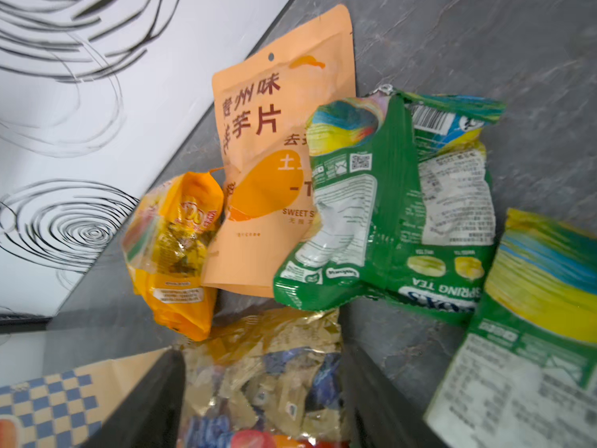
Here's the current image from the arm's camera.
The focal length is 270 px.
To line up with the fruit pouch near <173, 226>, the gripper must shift left.
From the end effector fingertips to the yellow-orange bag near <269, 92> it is 0.243 meters.
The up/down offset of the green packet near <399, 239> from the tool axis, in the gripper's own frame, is 0.008 meters up.
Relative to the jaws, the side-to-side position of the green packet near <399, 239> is 0.075 meters right.
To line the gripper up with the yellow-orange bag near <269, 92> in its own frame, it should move 0.010 meters right and 0.063 meters up.
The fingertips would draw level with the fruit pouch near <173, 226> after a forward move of 0.168 meters.
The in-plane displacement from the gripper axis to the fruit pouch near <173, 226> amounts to 0.085 meters left and 0.047 meters down.
